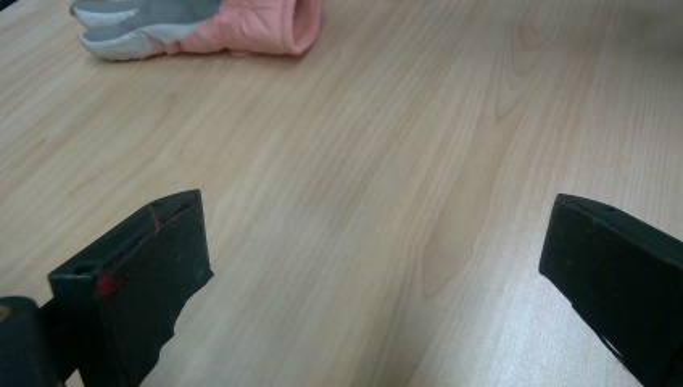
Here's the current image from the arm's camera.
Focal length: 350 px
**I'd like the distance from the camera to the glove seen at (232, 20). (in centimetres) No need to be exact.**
25 cm

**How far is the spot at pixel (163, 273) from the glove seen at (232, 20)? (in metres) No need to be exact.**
0.23 m

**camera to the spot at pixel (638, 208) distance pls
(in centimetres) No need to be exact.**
19 cm

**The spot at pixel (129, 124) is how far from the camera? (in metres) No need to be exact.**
0.25 m

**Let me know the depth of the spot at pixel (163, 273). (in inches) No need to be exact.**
3 in

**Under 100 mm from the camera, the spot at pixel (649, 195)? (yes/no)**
no

